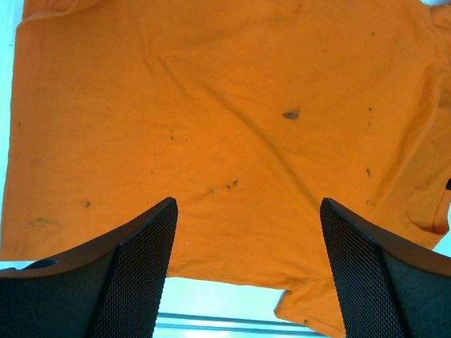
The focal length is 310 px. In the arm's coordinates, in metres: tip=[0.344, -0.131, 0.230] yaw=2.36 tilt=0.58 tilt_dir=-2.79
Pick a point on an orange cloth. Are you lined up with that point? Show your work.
Orange cloth: pixel (249, 98)
Spot straight below the gripper: (197, 117)
Error right in the image ≈ 0.059 m
Error up in the image ≈ 0.018 m
Image right, in the arm's axes = (cos(yaw), sin(yaw)) = (cos(2.36), sin(2.36)) = (-0.710, 0.704)
Image up, in the arm's axes = (-sin(yaw), cos(yaw)) = (-0.704, -0.710)
Move = error right · image right + error up · image up = 0.059 · (-0.710, 0.704) + 0.018 · (-0.704, -0.710) = (-0.055, 0.029) m
Goal = tip + move = (0.344, -0.131) + (-0.055, 0.029) = (0.289, -0.102) m
Length of the move = √((-0.055)² + 0.029²) = 0.062 m
Lined up (within 0.02 m)? 0.062 ≥ 0.02, so no
